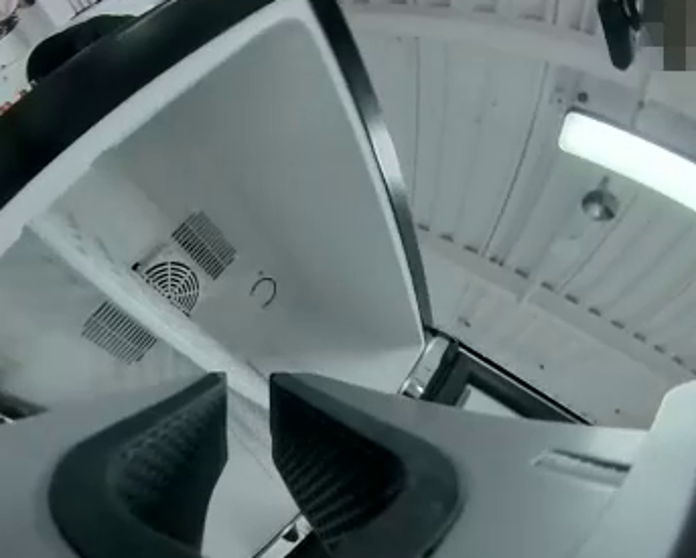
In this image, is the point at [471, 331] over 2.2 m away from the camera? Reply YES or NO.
YES
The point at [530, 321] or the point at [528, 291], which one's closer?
the point at [528, 291]
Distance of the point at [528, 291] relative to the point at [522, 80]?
1.71 m
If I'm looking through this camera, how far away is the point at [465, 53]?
1.47 m
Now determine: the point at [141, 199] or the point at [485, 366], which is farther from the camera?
the point at [485, 366]
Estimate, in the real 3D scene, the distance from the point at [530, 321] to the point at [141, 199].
3.62 m
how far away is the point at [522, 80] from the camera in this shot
1.44 m
